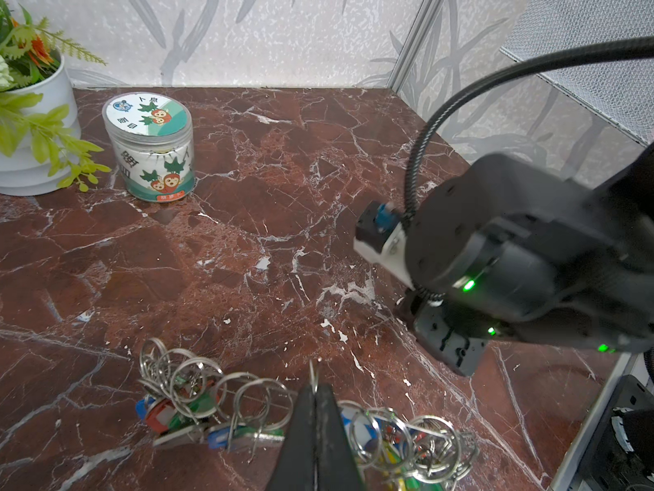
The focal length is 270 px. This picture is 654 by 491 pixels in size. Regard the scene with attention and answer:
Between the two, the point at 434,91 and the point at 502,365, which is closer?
the point at 502,365

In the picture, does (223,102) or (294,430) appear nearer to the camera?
(294,430)

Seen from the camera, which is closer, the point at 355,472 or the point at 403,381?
the point at 355,472

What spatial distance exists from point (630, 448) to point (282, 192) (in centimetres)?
51.4

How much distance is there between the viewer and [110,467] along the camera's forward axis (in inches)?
7.72

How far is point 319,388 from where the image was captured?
9.0 cm

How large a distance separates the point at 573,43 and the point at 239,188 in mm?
651

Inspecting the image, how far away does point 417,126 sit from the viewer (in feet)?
2.273

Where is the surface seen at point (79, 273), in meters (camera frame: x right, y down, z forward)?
(-0.244, 0.025, 0.261)

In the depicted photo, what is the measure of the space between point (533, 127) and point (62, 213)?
32.26 inches

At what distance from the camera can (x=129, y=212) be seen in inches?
12.35

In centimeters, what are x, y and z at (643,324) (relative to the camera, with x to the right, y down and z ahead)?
(15.0, 3.5, 13.7)

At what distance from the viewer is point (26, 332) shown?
22.3 centimetres

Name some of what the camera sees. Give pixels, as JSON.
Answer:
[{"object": "keyring", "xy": [219, 397]}]

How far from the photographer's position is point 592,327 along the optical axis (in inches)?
5.69

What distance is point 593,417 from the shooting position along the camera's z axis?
35.8 cm

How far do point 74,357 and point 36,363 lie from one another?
0.025m

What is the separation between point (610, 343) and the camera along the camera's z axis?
145mm
